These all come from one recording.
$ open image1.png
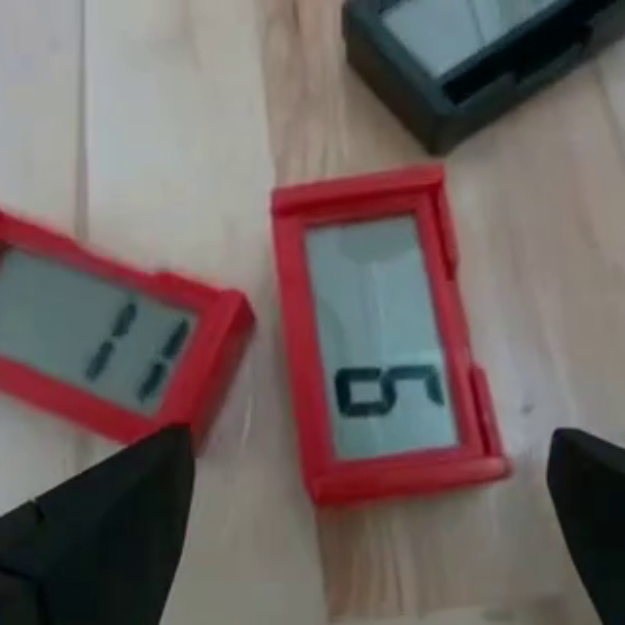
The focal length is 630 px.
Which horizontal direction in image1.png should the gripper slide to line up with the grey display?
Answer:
left
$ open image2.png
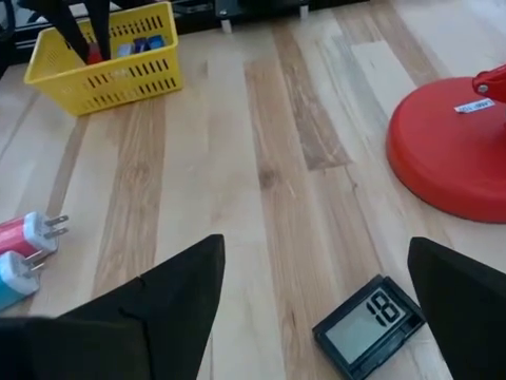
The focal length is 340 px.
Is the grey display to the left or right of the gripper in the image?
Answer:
right
